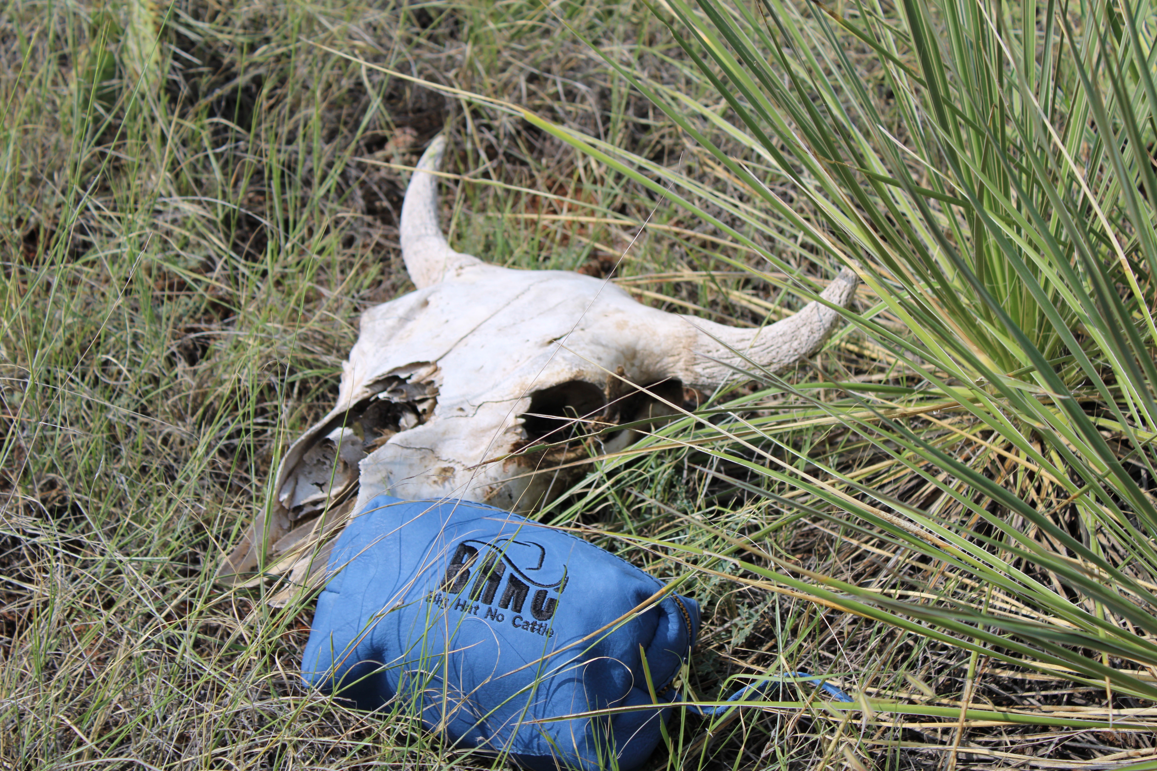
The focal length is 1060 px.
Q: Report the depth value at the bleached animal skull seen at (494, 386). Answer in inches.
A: 28.9 inches
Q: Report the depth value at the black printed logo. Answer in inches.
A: 25.8 inches
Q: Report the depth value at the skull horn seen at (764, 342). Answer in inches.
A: 30.2 inches
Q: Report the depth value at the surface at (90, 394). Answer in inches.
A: 32.8 inches
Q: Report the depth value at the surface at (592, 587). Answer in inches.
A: 25.4 inches
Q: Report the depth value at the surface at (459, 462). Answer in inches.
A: 28.4 inches
